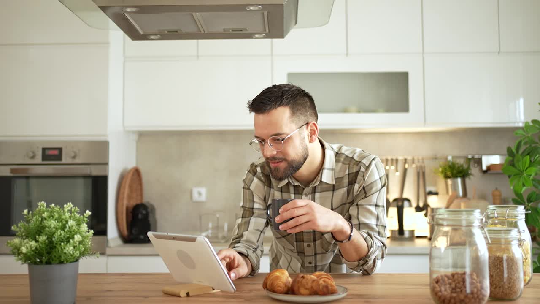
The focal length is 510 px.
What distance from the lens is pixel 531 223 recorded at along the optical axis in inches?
101

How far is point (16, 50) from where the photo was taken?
299 centimetres

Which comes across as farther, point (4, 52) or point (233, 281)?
point (4, 52)

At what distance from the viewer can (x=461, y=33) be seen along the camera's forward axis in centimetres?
304

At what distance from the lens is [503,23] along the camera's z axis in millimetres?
3037

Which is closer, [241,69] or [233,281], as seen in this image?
[233,281]

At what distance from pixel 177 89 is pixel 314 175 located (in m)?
1.45

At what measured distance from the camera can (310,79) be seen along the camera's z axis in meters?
3.11

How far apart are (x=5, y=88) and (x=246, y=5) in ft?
6.98

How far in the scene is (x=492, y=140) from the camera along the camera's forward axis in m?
3.38

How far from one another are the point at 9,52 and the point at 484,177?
3.04 metres

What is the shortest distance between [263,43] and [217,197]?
107 cm

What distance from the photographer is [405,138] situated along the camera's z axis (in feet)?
11.2

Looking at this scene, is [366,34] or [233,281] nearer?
[233,281]

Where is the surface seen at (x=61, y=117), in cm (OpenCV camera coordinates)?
(-119, -20, 294)

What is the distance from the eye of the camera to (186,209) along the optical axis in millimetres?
3451

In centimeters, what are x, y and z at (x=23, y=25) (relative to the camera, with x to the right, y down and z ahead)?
(-143, -73, 300)

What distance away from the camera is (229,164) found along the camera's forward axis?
3459 millimetres

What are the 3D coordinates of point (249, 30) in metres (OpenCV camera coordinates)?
(-0.07, -0.39, 1.67)

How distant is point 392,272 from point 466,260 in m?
1.80

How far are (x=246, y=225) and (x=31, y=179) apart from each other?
1682mm
